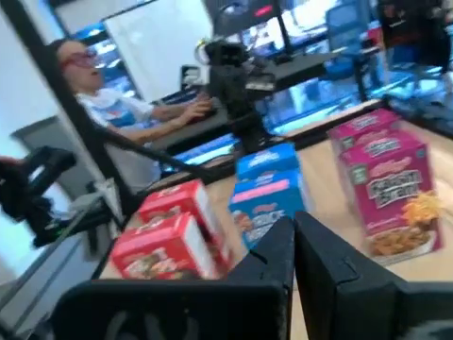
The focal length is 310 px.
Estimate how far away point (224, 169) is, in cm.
81.0
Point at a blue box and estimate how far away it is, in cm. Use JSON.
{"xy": [269, 197], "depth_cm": 28.8}
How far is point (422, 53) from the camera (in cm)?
254.0
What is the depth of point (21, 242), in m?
2.542
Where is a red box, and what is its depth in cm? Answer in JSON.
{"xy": [159, 249], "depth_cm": 28.1}
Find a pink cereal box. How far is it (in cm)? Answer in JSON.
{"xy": [386, 165], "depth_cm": 27.7}
